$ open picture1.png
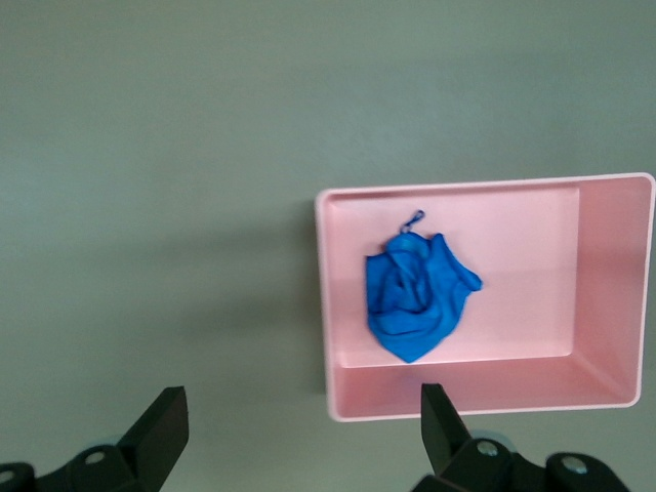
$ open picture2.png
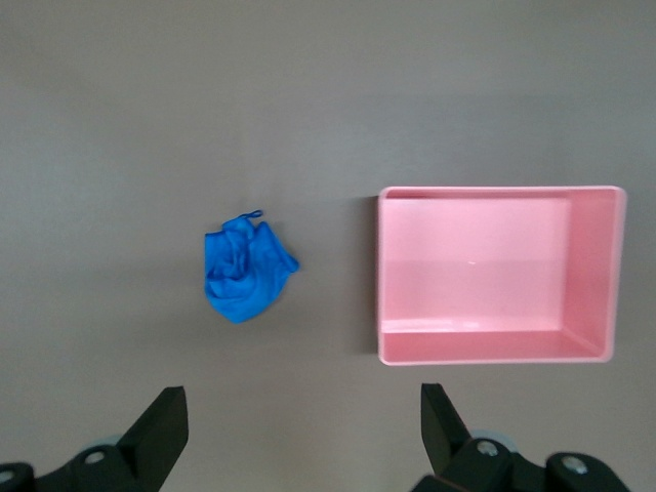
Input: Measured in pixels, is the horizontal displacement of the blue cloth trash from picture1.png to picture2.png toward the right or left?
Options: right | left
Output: left
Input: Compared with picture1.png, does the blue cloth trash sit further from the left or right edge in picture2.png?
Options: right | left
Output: right
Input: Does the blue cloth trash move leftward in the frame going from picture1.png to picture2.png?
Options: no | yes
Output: yes
